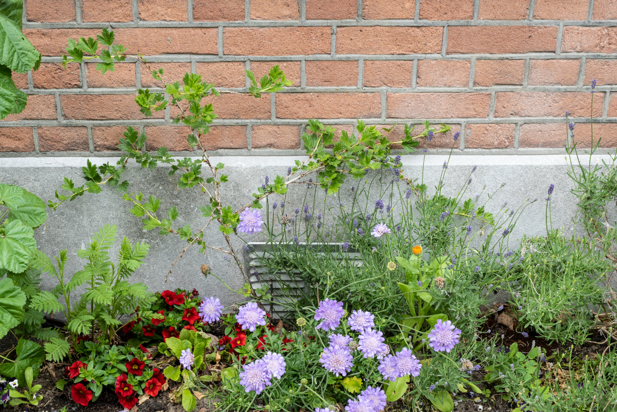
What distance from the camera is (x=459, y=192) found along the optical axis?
9.19ft

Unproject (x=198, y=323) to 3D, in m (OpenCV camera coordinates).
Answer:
(-0.37, 0.39, 2.62)

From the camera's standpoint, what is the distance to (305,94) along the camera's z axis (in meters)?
2.73

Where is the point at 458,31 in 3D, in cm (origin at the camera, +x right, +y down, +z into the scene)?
(49, -57, 268)

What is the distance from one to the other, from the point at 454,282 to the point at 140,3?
1.34 metres

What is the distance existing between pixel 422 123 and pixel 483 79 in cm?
24

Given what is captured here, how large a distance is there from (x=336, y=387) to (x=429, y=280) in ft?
1.41

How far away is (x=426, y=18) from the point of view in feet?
8.71

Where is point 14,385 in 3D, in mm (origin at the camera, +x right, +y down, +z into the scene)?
(-911, 554, 2377)

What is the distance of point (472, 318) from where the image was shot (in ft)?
8.16

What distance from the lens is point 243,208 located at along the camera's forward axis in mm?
2821

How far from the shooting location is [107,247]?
8.24 feet

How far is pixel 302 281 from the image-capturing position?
108 inches

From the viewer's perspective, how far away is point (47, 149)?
274cm

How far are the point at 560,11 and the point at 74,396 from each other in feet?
6.46

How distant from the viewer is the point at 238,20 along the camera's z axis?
2623 millimetres

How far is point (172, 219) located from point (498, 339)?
1197 mm

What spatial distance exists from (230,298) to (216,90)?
0.77m
